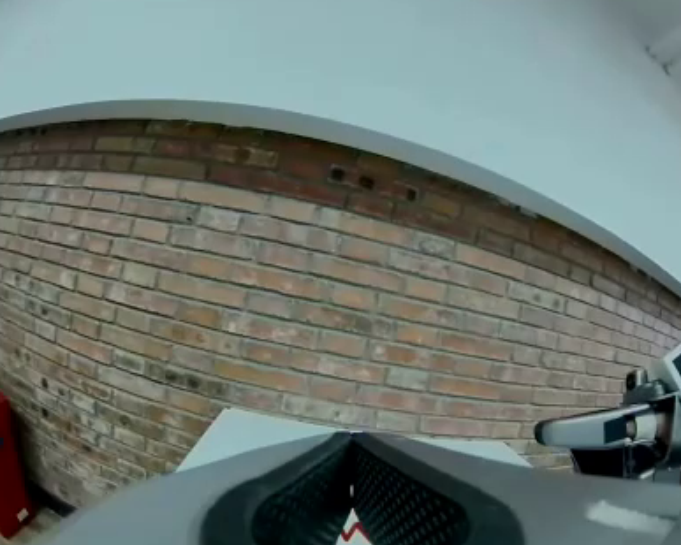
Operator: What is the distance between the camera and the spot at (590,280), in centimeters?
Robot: ~70.2 centimeters
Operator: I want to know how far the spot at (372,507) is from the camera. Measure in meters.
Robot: ~0.073 meters
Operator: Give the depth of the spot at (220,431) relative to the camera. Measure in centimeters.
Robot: ~47.2 centimeters
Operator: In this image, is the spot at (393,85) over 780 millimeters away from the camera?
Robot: no
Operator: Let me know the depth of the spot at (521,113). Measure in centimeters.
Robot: ~56.1 centimeters
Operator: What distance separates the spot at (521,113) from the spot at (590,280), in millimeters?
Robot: ~589 millimeters
